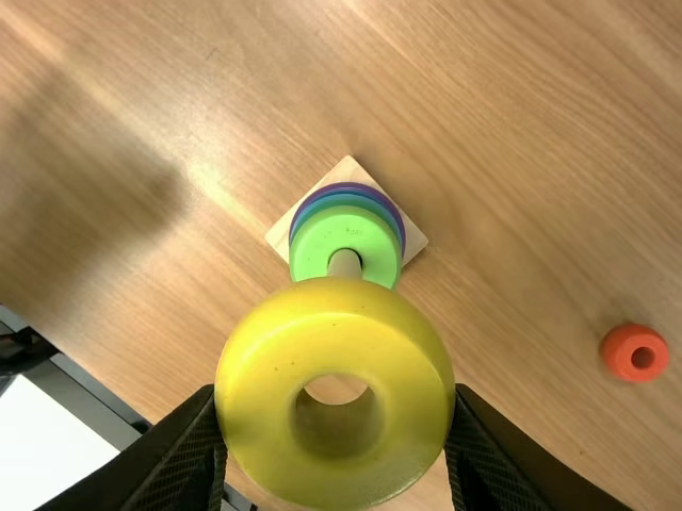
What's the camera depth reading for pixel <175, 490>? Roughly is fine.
7 cm
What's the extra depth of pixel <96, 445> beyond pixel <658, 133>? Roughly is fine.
5 cm
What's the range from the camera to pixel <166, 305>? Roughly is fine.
32 cm
